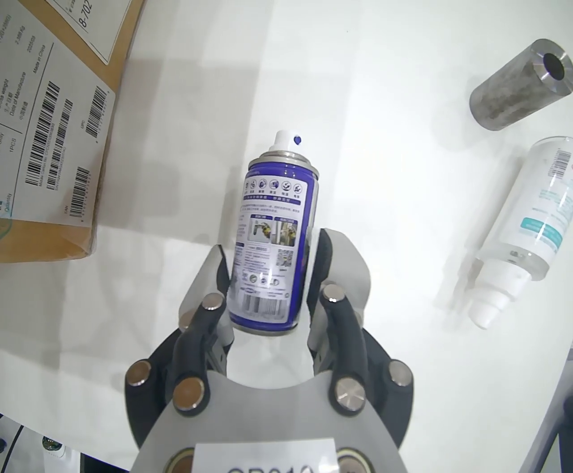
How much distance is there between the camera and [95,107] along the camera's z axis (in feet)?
0.464

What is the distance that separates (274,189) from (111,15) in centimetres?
17.6

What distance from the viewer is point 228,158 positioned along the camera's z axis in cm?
16.1

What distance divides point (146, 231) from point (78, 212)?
0.044 m

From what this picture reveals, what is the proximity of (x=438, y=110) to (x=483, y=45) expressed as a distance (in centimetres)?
8.4

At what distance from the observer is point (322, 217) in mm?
161

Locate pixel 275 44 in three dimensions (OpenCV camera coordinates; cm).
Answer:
(-0.4, -15.0, 16.1)

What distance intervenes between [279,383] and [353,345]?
0.404 ft

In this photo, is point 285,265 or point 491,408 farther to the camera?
point 491,408

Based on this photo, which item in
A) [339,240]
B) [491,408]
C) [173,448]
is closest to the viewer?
[173,448]

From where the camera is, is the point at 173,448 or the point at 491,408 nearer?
the point at 173,448

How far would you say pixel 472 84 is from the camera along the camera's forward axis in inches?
6.36

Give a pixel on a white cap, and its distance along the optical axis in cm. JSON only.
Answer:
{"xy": [500, 283], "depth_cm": 12.9}

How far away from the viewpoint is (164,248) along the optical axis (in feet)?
0.527

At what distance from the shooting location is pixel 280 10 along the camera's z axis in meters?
0.161

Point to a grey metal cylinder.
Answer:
[519, 92]

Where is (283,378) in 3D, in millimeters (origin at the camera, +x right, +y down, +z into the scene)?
(2, 106, 162)

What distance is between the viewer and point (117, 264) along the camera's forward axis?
159 mm

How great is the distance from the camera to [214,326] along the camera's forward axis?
0.259 feet

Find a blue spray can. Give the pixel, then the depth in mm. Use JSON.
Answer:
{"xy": [275, 233], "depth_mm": 108}
